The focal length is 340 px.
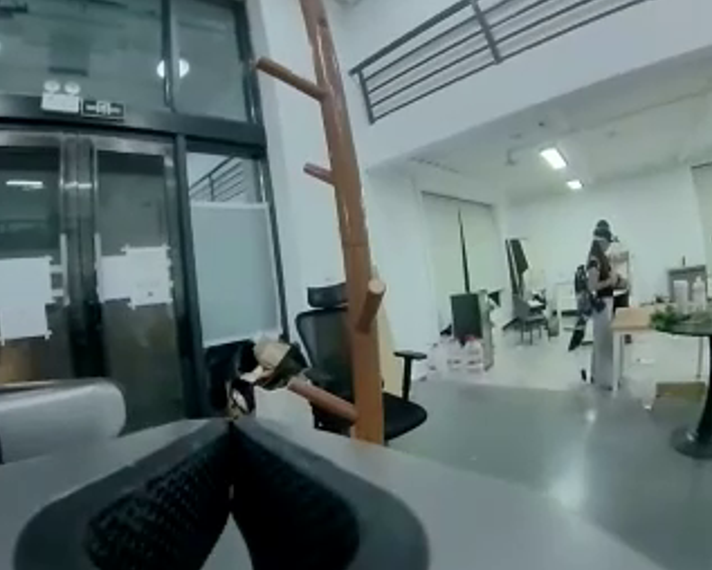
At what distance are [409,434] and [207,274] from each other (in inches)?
86.98

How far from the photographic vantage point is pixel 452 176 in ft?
20.042

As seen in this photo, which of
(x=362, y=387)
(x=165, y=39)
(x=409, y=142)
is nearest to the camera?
(x=362, y=387)

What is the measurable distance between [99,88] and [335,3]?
3.650 metres

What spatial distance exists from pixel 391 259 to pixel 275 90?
95.64 inches

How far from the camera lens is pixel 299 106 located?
3.374 metres

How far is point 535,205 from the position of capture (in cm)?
734.8

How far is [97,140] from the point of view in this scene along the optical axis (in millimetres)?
2010

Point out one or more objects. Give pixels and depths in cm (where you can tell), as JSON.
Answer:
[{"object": "coat stand", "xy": [349, 216], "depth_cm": 41.5}, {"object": "small round counter", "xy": [708, 335]}]

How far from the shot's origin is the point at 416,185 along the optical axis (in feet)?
16.718

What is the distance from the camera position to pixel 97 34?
203.3cm

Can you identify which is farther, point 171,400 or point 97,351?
point 171,400

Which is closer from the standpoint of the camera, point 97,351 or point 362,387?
point 362,387

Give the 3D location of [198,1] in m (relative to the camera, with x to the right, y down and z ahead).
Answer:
(-1.596, -3.384, 2.915)

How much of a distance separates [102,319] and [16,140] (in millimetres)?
1571

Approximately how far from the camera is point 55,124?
1.716 meters

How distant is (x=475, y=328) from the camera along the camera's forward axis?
5113 mm

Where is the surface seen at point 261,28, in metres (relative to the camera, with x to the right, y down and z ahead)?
(-0.864, -2.889, 3.113)
